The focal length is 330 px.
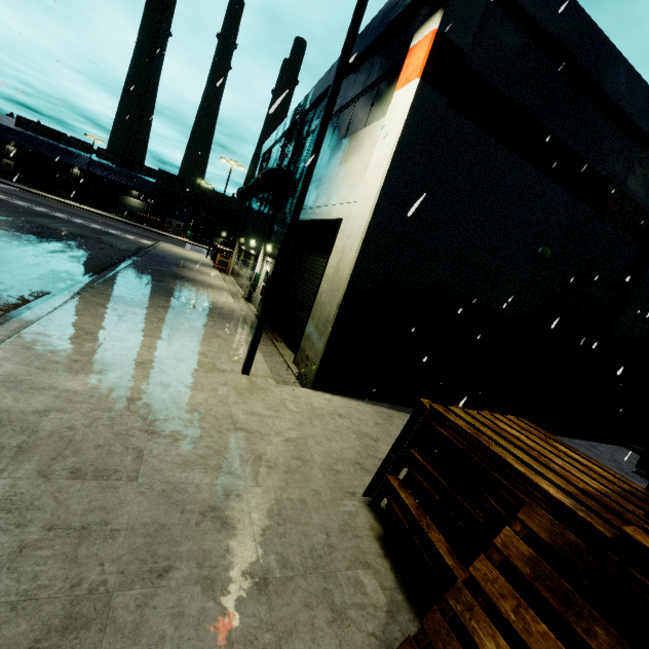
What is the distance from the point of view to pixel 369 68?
10451mm

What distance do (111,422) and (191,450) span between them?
1.17m

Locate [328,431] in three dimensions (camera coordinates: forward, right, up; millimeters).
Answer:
(6429, 65, -2103)

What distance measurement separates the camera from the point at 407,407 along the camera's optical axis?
951 cm

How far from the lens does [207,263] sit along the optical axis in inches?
1172

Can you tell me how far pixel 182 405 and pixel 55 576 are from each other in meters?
3.08

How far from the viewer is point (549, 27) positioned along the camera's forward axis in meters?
7.84

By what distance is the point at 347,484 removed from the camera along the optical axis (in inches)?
197

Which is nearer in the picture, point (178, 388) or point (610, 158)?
point (178, 388)

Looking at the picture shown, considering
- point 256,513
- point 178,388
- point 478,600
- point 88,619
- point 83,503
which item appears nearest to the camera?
point 88,619

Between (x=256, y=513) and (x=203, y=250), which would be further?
(x=203, y=250)

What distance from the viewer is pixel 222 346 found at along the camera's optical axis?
30.1ft

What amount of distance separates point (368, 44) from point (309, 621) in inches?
538

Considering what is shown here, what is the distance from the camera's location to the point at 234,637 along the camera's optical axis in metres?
2.60

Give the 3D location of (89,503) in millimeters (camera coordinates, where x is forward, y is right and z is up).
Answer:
(3276, -2344, -1790)

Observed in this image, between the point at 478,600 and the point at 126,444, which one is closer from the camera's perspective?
the point at 478,600

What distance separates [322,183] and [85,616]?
11967 millimetres

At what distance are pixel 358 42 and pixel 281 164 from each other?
9038 mm

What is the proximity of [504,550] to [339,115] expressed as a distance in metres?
13.8

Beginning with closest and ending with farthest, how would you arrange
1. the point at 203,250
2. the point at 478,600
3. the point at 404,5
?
the point at 478,600 < the point at 404,5 < the point at 203,250

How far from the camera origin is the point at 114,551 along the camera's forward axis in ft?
9.55

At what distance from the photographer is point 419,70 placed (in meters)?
7.13

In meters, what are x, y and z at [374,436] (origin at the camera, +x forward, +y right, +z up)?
(6.90, 1.04, -2.36)
